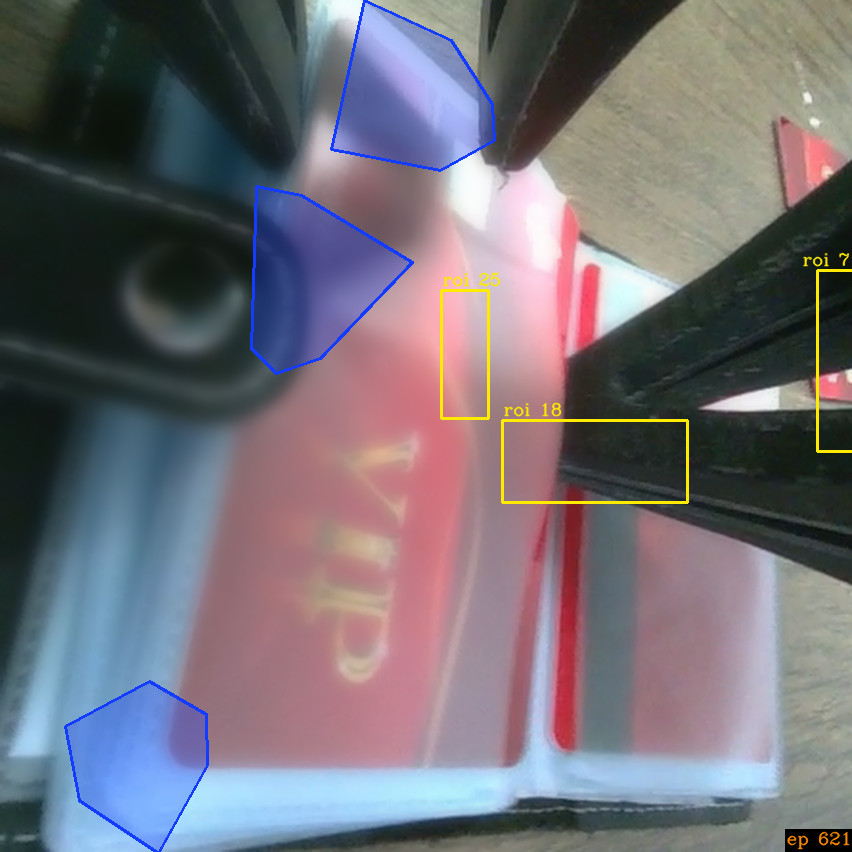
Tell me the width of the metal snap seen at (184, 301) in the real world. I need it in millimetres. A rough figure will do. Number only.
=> 10
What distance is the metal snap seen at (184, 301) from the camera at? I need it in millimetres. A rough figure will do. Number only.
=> 65
